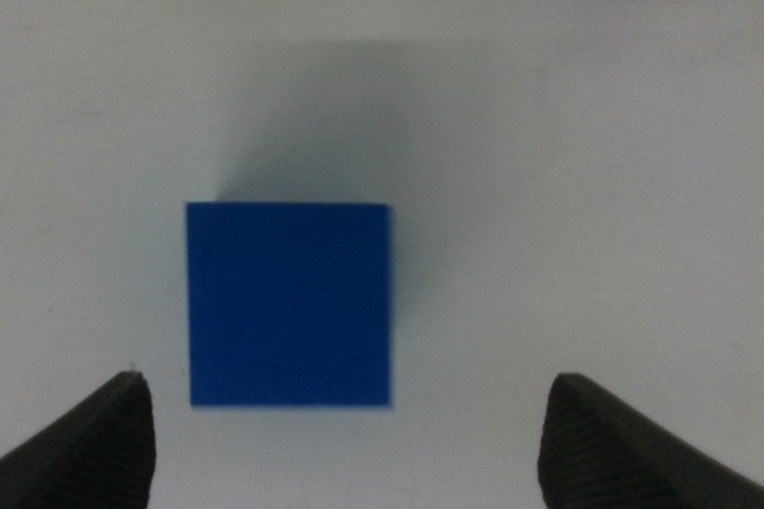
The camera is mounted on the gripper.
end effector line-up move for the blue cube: 0.012 m to the left, 0.017 m up
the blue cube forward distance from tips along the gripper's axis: 0.041 m
